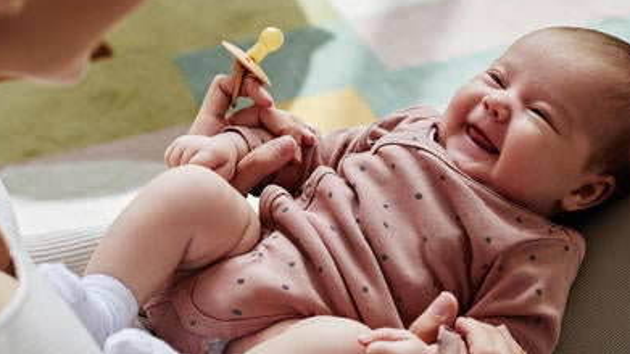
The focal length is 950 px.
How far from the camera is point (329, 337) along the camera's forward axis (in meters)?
0.83

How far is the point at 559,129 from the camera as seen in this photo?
0.99m

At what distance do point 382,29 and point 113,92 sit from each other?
1.75 ft

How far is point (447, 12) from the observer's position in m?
1.90

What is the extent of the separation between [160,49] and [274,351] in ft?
3.63

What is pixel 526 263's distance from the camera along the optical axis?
91 cm

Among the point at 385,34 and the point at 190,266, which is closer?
the point at 190,266

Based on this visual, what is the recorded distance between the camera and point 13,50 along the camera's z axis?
0.46 metres

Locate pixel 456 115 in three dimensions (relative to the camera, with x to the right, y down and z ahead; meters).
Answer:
(0.15, -0.07, 1.05)

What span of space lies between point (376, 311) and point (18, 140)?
0.97 metres

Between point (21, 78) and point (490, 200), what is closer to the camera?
point (21, 78)

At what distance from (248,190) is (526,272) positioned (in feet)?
0.99

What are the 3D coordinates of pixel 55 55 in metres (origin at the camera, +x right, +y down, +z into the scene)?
(-0.13, -0.06, 0.48)

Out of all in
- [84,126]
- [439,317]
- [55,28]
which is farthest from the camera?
[84,126]

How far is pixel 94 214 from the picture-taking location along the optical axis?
1.54m

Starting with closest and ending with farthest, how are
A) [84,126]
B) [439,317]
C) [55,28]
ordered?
[55,28], [439,317], [84,126]

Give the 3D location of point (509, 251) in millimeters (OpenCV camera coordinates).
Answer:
(189, 73, 929)

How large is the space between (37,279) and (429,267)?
0.45m

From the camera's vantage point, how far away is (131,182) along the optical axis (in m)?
1.59

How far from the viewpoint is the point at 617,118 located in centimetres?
97

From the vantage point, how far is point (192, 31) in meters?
1.86

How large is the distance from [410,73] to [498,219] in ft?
2.74

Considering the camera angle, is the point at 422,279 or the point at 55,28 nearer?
the point at 55,28
